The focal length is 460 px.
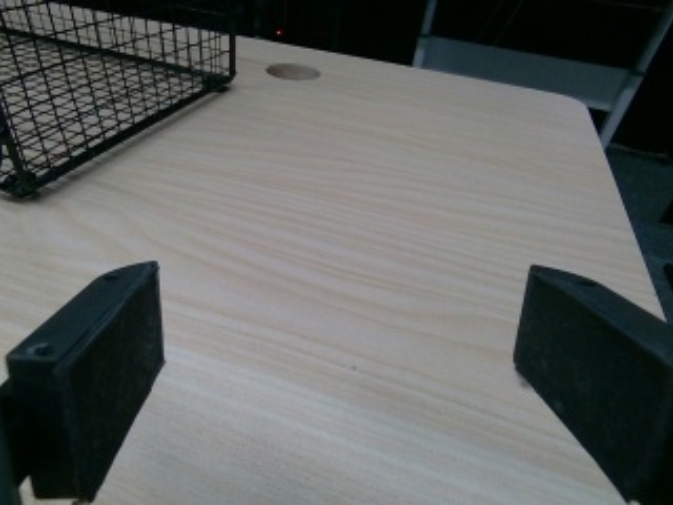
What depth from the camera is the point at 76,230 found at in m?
0.20

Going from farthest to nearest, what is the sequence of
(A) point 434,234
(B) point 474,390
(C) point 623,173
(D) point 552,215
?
1. (C) point 623,173
2. (D) point 552,215
3. (A) point 434,234
4. (B) point 474,390

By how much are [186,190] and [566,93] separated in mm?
2011

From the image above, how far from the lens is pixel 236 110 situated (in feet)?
1.06

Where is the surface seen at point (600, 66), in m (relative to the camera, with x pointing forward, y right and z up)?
(1.810, 0.988, 0.702)

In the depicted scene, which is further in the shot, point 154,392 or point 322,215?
point 322,215

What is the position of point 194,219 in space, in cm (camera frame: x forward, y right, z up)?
(21.6, -6.9, 1.6)

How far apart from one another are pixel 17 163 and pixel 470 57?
1957 millimetres

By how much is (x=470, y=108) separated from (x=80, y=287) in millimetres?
323

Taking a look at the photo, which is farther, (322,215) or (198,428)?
(322,215)

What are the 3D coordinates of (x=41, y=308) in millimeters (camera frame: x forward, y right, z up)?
(161, -110, -21)

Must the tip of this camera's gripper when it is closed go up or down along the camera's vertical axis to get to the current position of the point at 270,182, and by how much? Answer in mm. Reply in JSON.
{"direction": "up", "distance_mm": 46}

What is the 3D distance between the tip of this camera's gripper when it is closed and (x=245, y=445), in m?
0.06

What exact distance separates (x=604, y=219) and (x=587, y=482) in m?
0.17

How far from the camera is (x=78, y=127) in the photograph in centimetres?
27.4

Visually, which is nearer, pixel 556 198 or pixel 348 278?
pixel 348 278

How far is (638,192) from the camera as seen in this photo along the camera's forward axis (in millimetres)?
1695

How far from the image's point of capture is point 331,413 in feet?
0.48

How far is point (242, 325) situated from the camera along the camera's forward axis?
6.64 inches

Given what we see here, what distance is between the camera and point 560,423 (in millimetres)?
155

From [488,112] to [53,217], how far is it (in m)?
0.32

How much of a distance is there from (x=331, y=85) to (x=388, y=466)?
32.6cm

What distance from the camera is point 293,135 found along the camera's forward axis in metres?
0.30

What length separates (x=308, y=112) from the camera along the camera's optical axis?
13.25 inches

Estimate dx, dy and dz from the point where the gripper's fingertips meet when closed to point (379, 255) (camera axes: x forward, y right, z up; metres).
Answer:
(0.100, 0.021, 0.005)

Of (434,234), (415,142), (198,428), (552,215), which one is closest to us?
(198,428)

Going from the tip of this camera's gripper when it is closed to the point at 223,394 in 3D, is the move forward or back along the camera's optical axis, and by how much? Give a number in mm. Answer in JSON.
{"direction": "forward", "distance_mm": 32}
